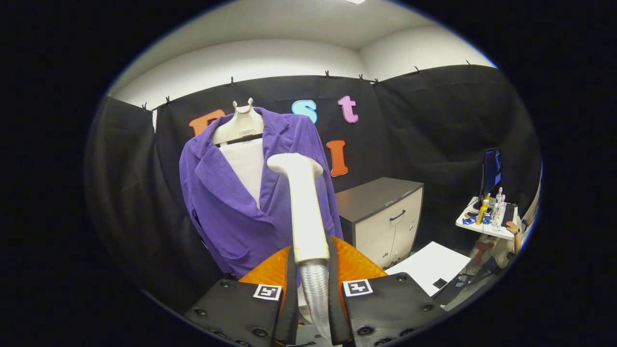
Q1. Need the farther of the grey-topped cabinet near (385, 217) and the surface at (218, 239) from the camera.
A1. The grey-topped cabinet near (385, 217) is further away.

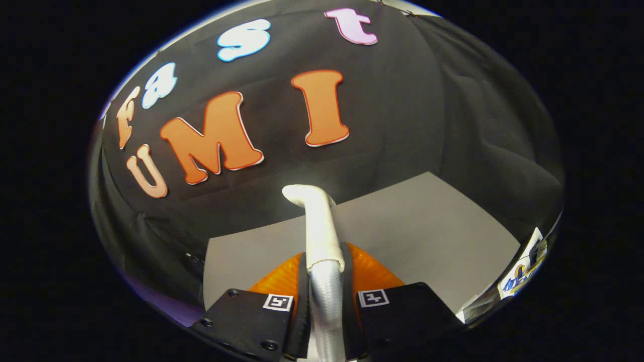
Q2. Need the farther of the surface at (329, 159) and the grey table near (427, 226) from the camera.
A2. The surface at (329, 159) is further away.

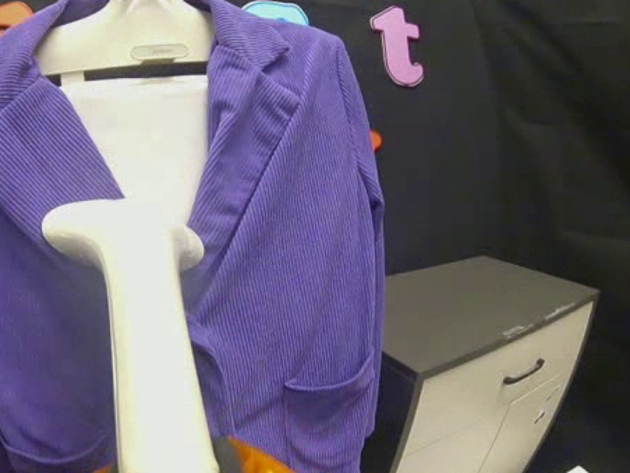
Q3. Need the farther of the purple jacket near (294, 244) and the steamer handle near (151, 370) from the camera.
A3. The purple jacket is further away.

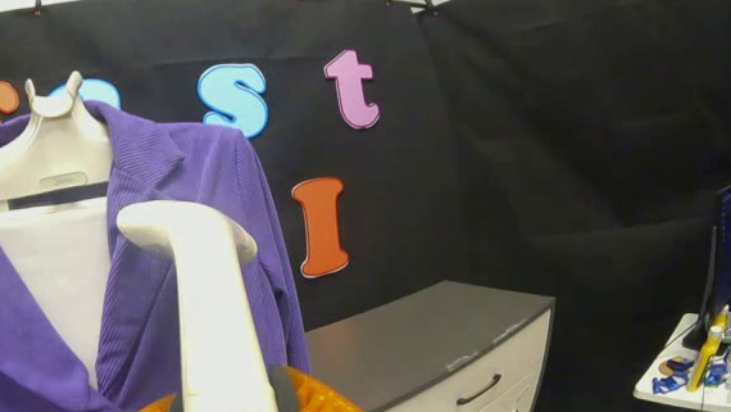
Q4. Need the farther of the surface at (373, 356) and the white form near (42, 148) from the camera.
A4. The surface at (373, 356) is further away.

